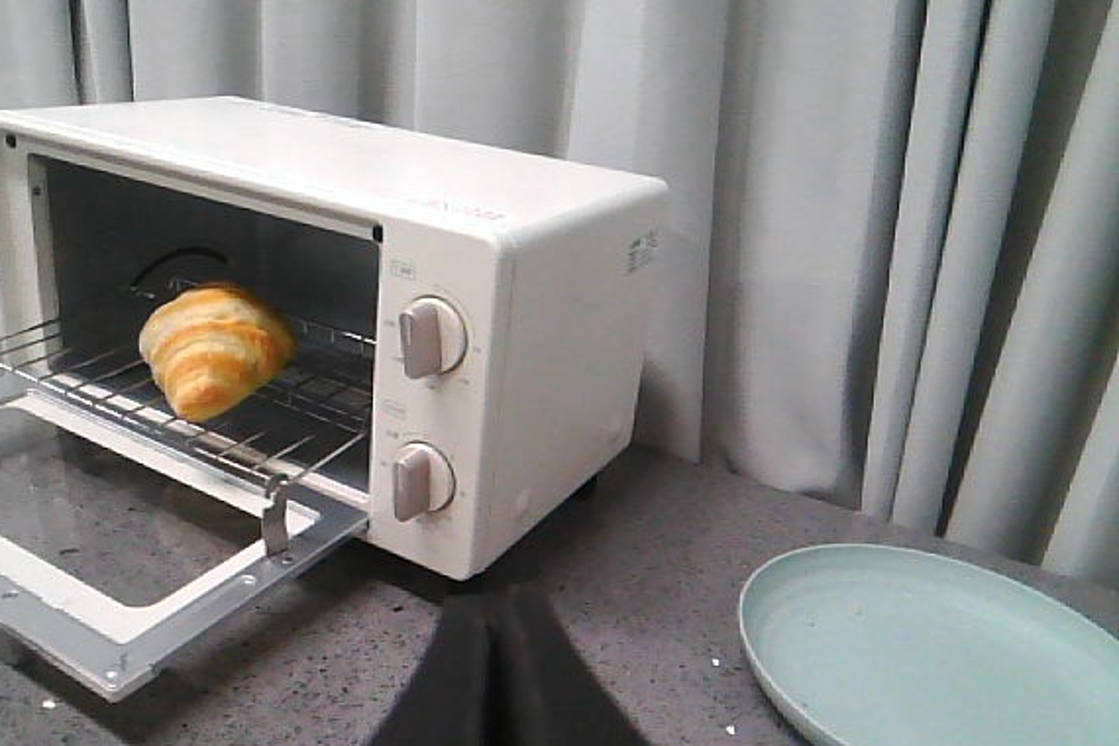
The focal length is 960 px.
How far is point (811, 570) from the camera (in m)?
0.551
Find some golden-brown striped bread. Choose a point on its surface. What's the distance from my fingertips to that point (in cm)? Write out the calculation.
Where the fingertips would meet: at (504, 664), depth: about 11.7 cm
Golden-brown striped bread: at (213, 344), depth: about 52.2 cm
Forward = object depth - fingertip depth = 52.2 - 11.7 = 40.5 cm
Right of the fingertips: about -15.6 cm
Down from the fingertips: about -6.4 cm
Total distance = sqrt(forward^2 + right^2 + down^2) = sqrt(40.5^2 + (-15.6)^2 + (-6.4)^2) = 43.9 cm
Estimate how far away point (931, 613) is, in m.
0.544
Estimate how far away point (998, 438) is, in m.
0.607
